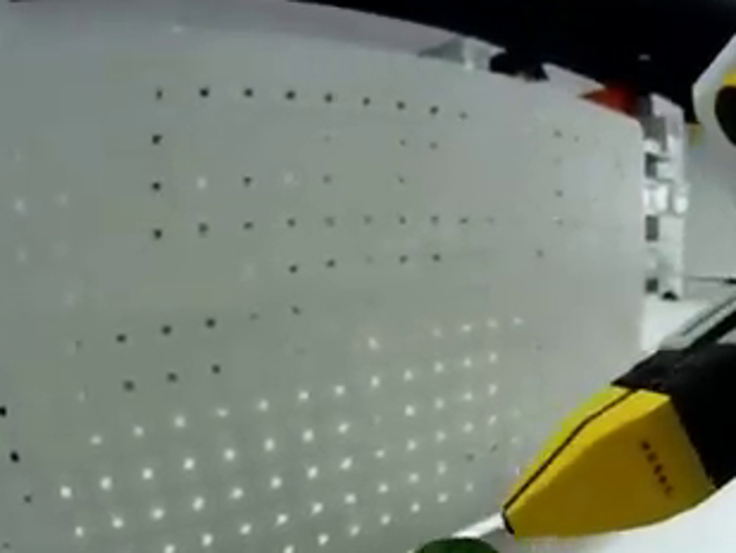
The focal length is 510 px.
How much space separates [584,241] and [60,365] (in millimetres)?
409

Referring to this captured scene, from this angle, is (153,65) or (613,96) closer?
(153,65)

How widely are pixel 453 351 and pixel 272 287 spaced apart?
141 millimetres

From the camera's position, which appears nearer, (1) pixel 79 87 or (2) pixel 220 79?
(1) pixel 79 87

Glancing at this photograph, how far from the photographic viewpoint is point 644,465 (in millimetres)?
90

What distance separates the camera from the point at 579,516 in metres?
0.097

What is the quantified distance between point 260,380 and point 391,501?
5.30 inches

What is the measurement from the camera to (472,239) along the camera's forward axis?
35.7 cm

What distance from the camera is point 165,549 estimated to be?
0.255 m

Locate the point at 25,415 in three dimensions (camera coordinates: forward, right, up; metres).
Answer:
(0.219, -0.188, -0.063)

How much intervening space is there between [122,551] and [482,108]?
38.1 centimetres

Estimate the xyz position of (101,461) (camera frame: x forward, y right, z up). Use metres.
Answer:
(0.240, -0.152, -0.093)

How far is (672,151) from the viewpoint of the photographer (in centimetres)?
423.4

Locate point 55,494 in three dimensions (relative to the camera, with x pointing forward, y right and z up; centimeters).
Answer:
(22.5, -18.1, -10.9)

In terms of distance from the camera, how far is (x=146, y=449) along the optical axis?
0.830 feet

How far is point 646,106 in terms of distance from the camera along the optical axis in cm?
433.5

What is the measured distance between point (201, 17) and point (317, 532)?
2.978 meters

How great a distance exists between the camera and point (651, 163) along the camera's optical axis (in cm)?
417.4

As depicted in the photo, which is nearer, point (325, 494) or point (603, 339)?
point (325, 494)

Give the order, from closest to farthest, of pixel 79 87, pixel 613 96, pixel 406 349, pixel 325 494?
pixel 79 87 < pixel 325 494 < pixel 406 349 < pixel 613 96

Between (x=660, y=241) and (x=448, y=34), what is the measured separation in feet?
8.429

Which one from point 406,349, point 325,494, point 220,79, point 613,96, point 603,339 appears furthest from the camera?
point 613,96

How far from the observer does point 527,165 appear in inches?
14.97
